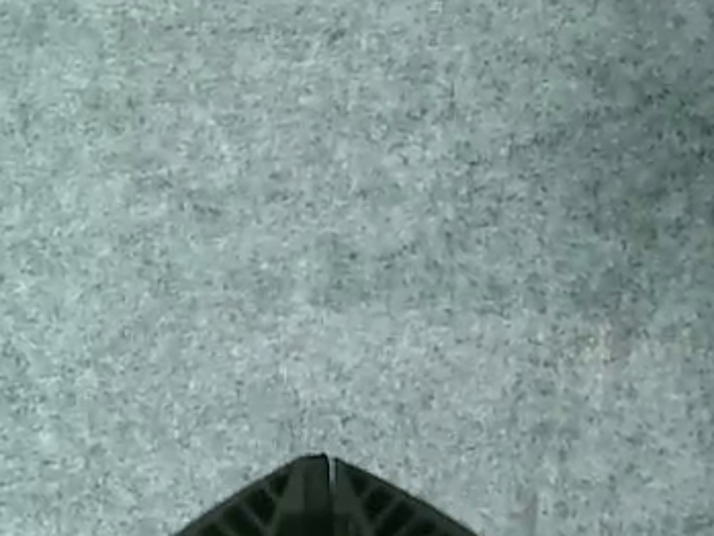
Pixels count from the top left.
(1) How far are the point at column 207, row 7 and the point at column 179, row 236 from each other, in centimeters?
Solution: 6.3
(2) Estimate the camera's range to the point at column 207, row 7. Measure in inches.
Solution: 10.2
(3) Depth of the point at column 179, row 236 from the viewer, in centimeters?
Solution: 26.0
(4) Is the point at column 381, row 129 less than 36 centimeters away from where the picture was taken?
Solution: yes
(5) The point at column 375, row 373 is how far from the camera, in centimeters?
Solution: 24.7
